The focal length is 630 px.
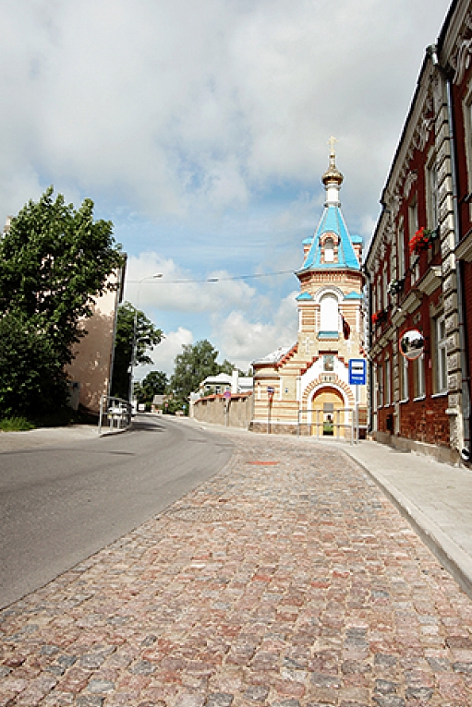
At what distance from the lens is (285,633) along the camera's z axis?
354cm

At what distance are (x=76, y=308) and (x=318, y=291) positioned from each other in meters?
35.8

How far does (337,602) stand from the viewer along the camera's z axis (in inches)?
161

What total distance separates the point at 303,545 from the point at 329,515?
1702 millimetres

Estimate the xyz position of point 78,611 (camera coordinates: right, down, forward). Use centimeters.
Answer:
(-87, 141, 368)

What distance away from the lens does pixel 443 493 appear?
816 cm

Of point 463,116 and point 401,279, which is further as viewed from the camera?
point 401,279

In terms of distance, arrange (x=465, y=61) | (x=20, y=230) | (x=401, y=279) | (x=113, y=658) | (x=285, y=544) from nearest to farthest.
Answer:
(x=20, y=230) → (x=113, y=658) → (x=285, y=544) → (x=465, y=61) → (x=401, y=279)

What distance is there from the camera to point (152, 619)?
369 centimetres

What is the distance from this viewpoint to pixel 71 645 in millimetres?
3210

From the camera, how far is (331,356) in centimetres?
3646

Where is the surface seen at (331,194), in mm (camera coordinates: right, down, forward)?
(6138, -10345, 40169)

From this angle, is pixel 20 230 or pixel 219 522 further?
pixel 219 522

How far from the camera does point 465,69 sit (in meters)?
10.3

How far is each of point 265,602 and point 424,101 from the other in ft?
39.4

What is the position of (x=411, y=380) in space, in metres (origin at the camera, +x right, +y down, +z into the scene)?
(4.42, 0.64, 16.27)

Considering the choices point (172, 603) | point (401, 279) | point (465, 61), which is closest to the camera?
point (172, 603)

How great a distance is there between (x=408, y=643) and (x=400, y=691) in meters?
0.58

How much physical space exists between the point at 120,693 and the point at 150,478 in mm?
6584

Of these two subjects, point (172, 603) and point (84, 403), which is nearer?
point (84, 403)

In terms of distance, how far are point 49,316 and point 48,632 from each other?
1939 millimetres

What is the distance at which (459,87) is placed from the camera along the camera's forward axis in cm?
1071

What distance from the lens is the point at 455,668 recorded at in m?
3.12
